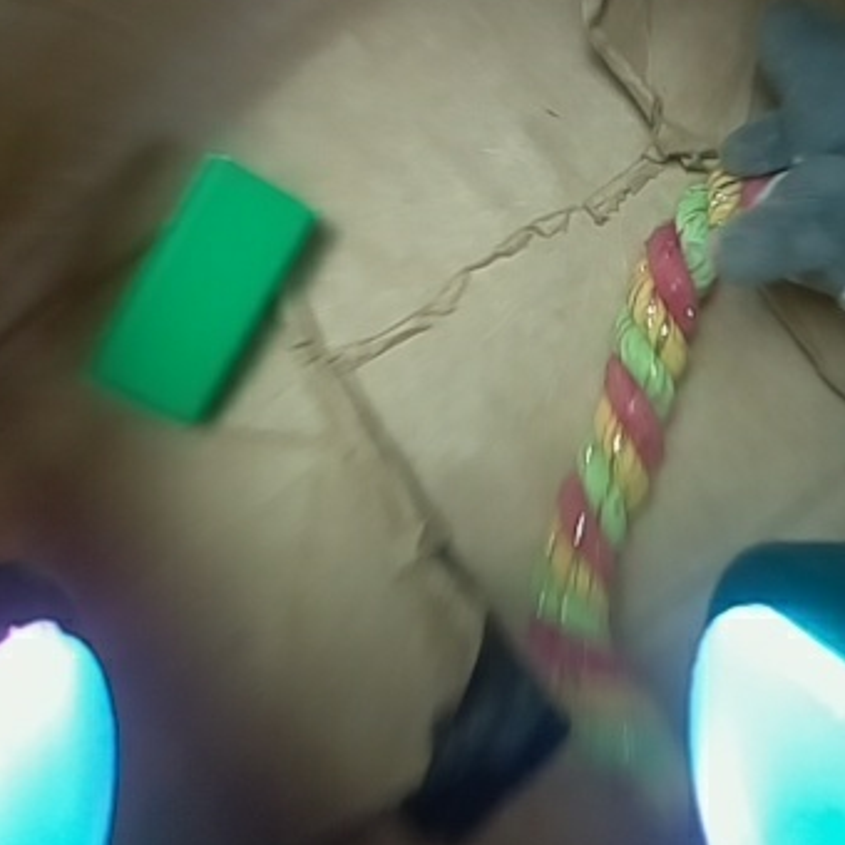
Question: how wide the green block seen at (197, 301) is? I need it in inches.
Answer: It measures about 1.2 inches.

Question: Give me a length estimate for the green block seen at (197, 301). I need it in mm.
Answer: Roughly 60 millimeters.

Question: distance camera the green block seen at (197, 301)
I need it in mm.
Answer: That's 191 millimeters.

